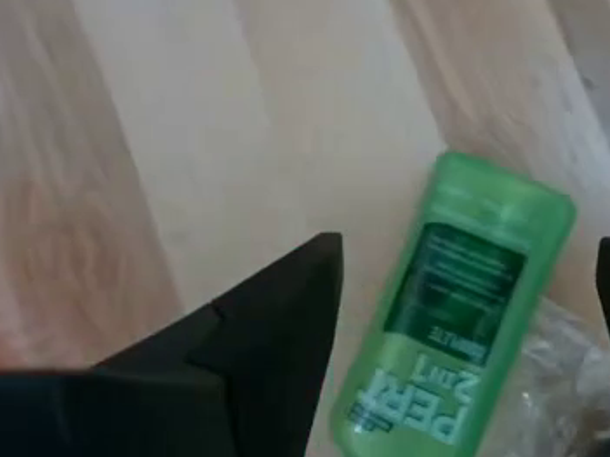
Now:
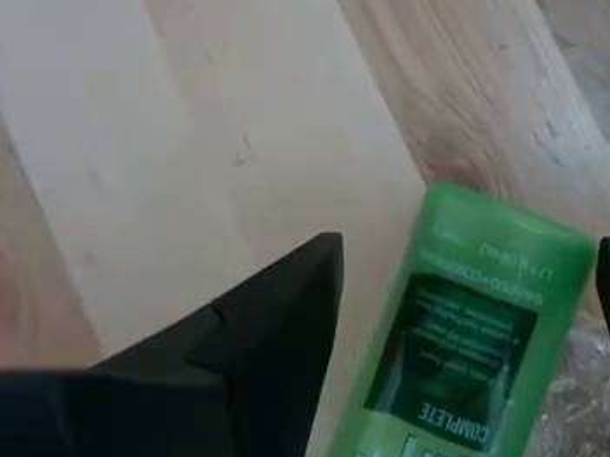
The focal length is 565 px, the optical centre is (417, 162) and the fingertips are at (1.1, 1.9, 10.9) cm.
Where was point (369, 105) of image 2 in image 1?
[420, 121]
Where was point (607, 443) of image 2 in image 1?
[576, 419]
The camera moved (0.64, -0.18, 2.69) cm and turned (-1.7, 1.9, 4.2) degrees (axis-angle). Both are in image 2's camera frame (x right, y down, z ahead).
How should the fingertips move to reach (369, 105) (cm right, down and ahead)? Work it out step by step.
Match in image 1: (420, 121)
Lens distortion: small
Without the rotation = (420, 121) rotated by (1.7, -1.9, -4.2) degrees = (398, 105)
Shift in x = 398 - 369 = 29 px
Pixels from centre = 398 - 417 = -19 px
Depth = (focal length × move right - pixels from centre × move ahead) / shift = (565 × 0.64 - (-19) × 2.69) / 29 = (361.6 - (-51.11)) / 29 = 412.71 / 29 = 14.2 cm
Right of the camera = (x - centre x) × depth / focal length = (369 - 417) × 14.2 / 565 = -1.2 cm
Down from the camera = (y - centre y) × depth / focal length = (105 - 162) × 14.2 / 565 = -1.4 cm
Offset = (right, down, depth) - fingertips = (-1.2, -1.4, 14.2) - (1.1, 1.9, 10.9) = (-2.3, -3.3, 3.3) cm
Would the fingertips close on that exact spot? no
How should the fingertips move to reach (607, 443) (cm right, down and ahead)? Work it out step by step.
Match in image 1: (576, 419)
Lens distortion: small
Without the rotation = (576, 419) rotated by (1.7, -1.9, -4.2) degrees = (571, 385)
Shift in y = 385 - 443 = -58 px
Pixels from centre = 385 - 162 = 223 px
Depth = (focal length × move down - pixels from centre × move ahead) / shift = (565 × (-0.18) - 223 × 2.69) / (-58) = (-101.7 - 599.87) / (-58) = -701.57 / (-58) = 12.1 cm
Right of the camera = (x - centre x) × depth / focal length = (607 - 417) × 12.1 / 565 = 4.1 cm
Down from the camera = (y - centre y) × depth / focal length = (443 - 162) × 12.1 / 565 = 6.0 cm
Offset = (right, down, depth) - fingertips = (4.1, 6.0, 12.1) - (1.1, 1.9, 10.9) = (3.0, 4.1, 1.2) cm
Would the fingertips close on that exact spot? no
